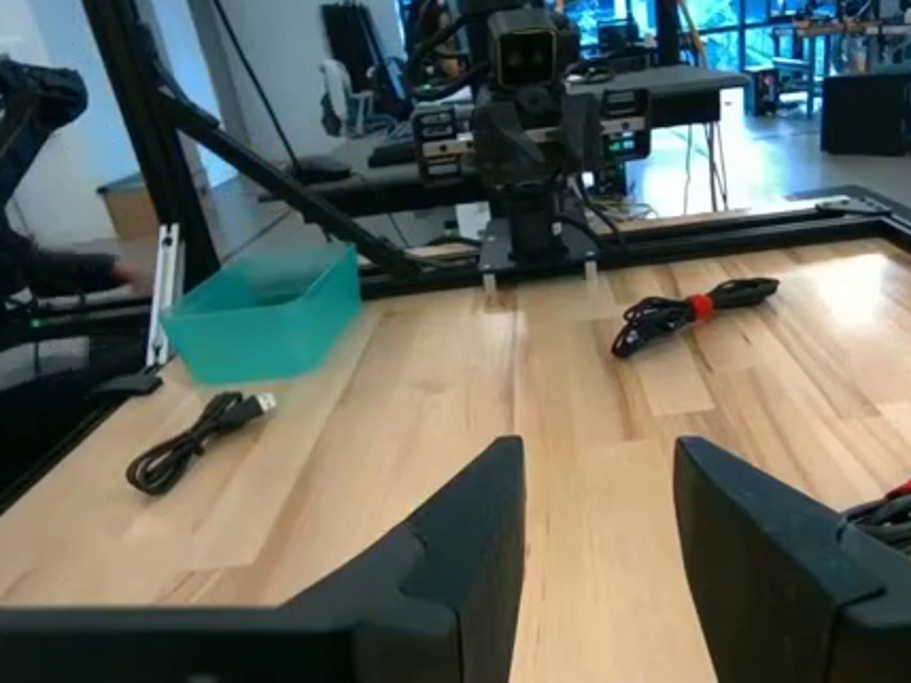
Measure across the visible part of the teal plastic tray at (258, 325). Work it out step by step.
Actual span ≈ 17.4 cm
Edge pixels: (165, 327), (357, 305)
Span in pixels = √((357 - 165)² + (327 - 305)²) = 193 px
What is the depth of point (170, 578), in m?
0.37
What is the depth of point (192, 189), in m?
0.71
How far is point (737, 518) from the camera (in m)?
0.08
